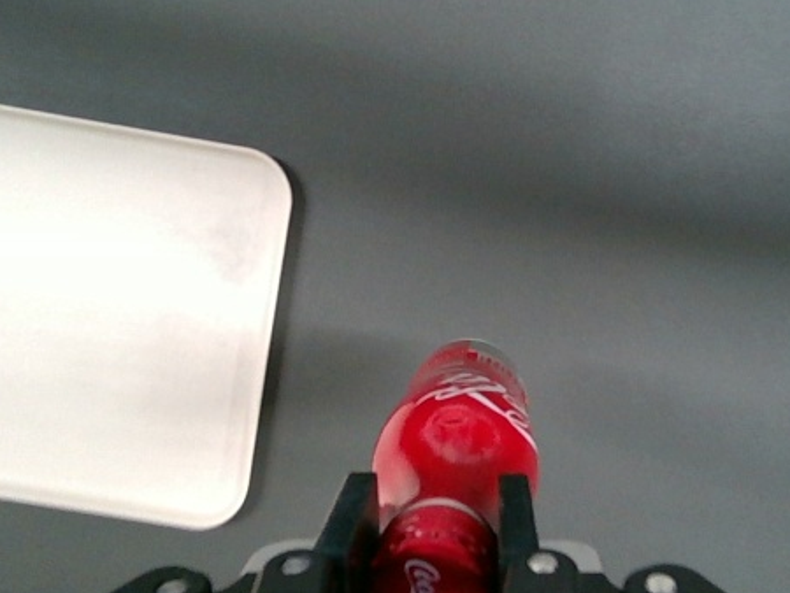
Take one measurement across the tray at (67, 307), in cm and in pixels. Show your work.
Actual size ≈ 27.0 cm
Edges: (41, 505), (101, 124)
Size in the image = √((101 − 41)² + (505 − 124)²) = 386 px
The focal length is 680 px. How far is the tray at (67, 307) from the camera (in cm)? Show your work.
Depth = focal length × actual size ÷ size in the image = 680 × 27.0 ÷ 386 = 47.6 cm
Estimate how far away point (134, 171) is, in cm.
45.8
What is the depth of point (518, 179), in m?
0.469
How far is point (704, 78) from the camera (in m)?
0.469
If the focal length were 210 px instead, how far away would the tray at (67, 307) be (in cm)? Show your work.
Depth = focal length × actual size ÷ size in the image = 210 × 27.0 ÷ 386 = 14.7 cm
